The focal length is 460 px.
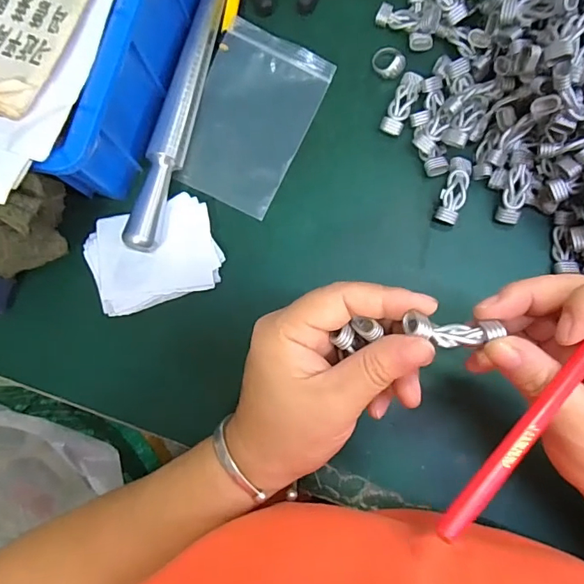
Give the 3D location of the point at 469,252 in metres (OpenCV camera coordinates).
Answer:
(0.122, -0.027, 0.313)

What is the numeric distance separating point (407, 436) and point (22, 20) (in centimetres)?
31.7

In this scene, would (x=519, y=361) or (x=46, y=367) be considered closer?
(x=519, y=361)

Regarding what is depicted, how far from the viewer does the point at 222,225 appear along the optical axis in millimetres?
321

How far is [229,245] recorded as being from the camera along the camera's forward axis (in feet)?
1.043

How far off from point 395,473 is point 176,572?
159 millimetres

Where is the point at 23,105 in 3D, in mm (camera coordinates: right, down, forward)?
(-131, -91, 237)

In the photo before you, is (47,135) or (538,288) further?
(47,135)

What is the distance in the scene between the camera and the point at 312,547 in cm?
19.3

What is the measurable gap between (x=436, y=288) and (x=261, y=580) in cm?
20.9

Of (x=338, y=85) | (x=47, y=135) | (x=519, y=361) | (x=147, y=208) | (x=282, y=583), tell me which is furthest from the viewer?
(x=338, y=85)

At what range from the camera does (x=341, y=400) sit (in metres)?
0.202

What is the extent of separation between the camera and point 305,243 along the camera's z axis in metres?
0.316

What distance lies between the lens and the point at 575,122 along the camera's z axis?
0.268 metres

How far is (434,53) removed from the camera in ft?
1.069

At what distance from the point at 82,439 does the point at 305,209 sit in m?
0.317

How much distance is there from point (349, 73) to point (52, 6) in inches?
7.20

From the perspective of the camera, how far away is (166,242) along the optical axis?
0.313 meters

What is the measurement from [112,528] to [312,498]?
4.78 inches

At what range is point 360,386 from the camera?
0.661 feet

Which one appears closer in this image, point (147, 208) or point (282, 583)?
point (282, 583)

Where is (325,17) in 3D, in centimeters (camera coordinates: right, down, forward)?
(2.5, -19.8, 34.2)

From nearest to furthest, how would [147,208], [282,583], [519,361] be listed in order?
[282,583]
[519,361]
[147,208]
